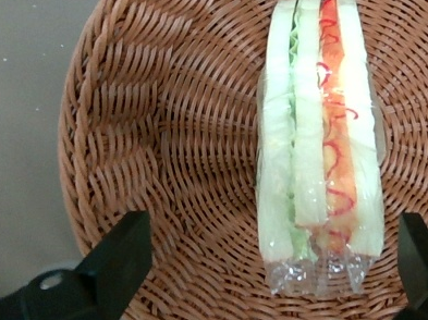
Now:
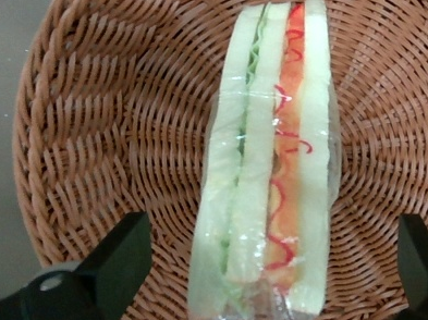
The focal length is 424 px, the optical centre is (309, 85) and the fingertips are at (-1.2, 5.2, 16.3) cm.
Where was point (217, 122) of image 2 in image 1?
[268, 94]
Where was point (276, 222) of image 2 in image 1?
[334, 176]
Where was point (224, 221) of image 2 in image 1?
[287, 175]
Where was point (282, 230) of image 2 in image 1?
[341, 182]
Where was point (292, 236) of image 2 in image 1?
[351, 186]
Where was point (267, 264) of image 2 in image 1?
[331, 210]
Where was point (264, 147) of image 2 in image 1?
[314, 114]
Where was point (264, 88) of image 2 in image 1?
[308, 65]
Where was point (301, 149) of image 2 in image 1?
[348, 115]
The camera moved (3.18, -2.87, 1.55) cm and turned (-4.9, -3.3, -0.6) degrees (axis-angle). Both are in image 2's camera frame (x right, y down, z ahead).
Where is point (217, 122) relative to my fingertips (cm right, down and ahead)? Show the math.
Same point in image 1: (268, 94)
Lens distortion: small
With the camera's turn undone = (268, 94) rotated by (4.9, 3.3, 0.6) degrees = (293, 57)
Shift in x = 293 - 217 = 76 px
Pixels from centre = 293 - 309 = -16 px
Depth = (focal length * move right - pixels from centre * move ahead) / shift = (424 * 3.18 - (-16) * 1.55) / 76 = (1348.32 - (-24.8)) / 76 = 1373.12 / 76 = 18.1 cm
Right of the camera = (x - centre x) * depth / focal length = (217 - 309) * 18.1 / 424 = -3.9 cm
Down from the camera = (y - centre y) * depth / focal length = (122 - 85) * 18.1 / 424 = 1.6 cm
From the fingertips = (right, down, depth) - fingertips = (-3.9, 1.6, 18.1) - (-1.2, 5.2, 16.3) = (-2.7, -3.6, 1.8) cm
Between the fingers? no
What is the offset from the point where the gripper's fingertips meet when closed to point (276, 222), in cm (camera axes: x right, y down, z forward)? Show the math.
Same point in image 1: (334, 176)
Lens distortion: small
With the camera's turn undone = (334, 176) rotated by (4.9, 3.3, 0.6) degrees = (357, 139)
Shift in y = 139 - 222 = -83 px
Pixels from centre = 139 - 85 = 54 px
Depth = (focal length * move down - pixels from centre * move ahead) / shift = (424 * (-2.87) - 54 * 1.55) / (-83) = (-1216.88 - 83.7) / (-83) = -1300.58 / (-83) = 15.7 cm
Right of the camera = (x - centre x) * depth / focal length = (276 - 309) * 15.7 / 424 = -1.2 cm
Down from the camera = (y - centre y) * depth / focal length = (222 - 85) * 15.7 / 424 = 5.1 cm
From the fingertips = (right, down, depth) - fingertips = (-1.2, 5.1, 15.7) - (-1.2, 5.2, 16.3) = (0.0, -0.1, -0.6) cm
Between the fingers? yes
